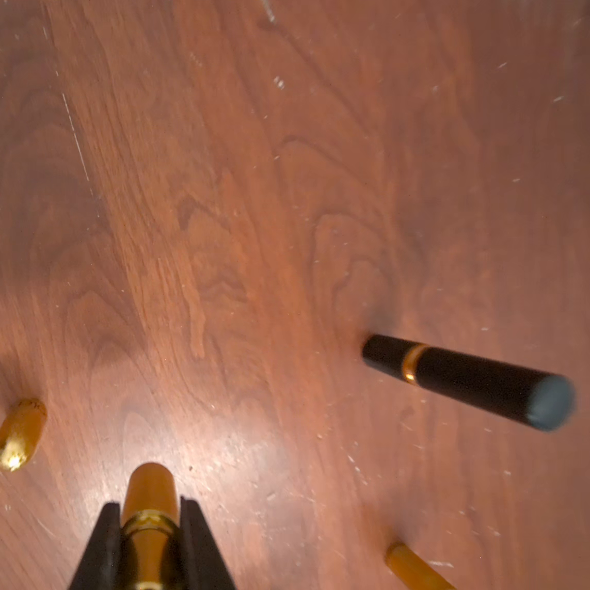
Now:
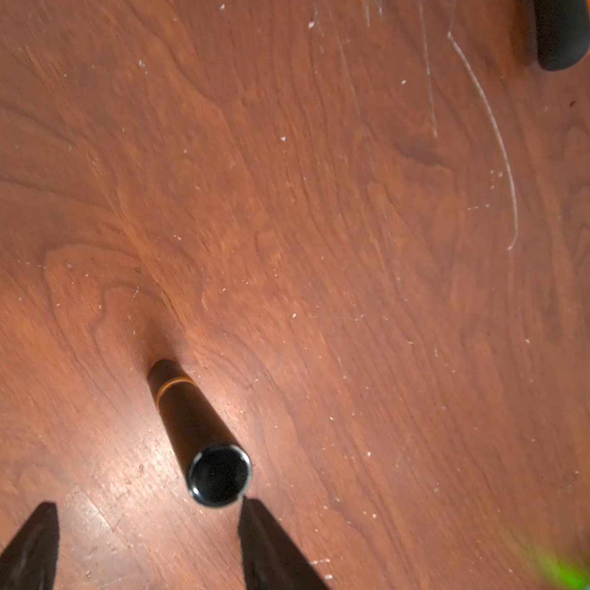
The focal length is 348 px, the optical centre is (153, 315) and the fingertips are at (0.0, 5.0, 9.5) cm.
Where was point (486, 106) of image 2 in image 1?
out of view
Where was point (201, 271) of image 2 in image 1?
[428, 267]
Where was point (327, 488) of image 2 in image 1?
[467, 494]
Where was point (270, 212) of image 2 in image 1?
[491, 237]
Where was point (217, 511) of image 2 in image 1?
[378, 487]
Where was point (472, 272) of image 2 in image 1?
out of view
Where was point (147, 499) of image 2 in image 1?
[328, 457]
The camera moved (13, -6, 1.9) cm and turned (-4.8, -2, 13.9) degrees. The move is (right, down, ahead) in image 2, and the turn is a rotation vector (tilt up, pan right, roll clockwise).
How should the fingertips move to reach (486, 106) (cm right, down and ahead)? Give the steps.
Same point in image 1: out of view, so can't triangulate
Estimated depth ≈ 18.4 cm
Right of the camera ≈ 17.7 cm
Down from the camera ≈ -10.4 cm
From the fingertips = (right, down, depth) - fingertips = (17.7, -10.4, 18.4) - (0.0, 5.0, 9.5) = (17.7, -15.4, 8.9) cm
If I closed now, would that point be between the fingertips? no
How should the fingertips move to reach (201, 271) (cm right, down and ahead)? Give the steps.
Same point in image 1: (428, 267)
Lens distortion: small
Corrected for the turn = (428, 267) rotated by (4.8, 2, -13.9) degrees = (431, 165)
Parallax in x = 431 - 201 = 230 px
Pixels from centre = 431 - 153 = 278 px
Depth = (focal length · move right - pixels from centre · move ahead) / parallax = (348 · 13 - 278 · 1.9) / 230 = (4524 - 528.2) / 230 = 3995.8 / 230 = 17.4 cm
Right of the camera ≈ 2.4 cm
Down from the camera ≈ -2.0 cm
From the fingertips = (right, down, depth) - fingertips = (2.4, -2.0, 17.4) - (0.0, 5.0, 9.5) = (2.4, -7.0, 7.9) cm
If I closed now, would that point be between the fingertips? no
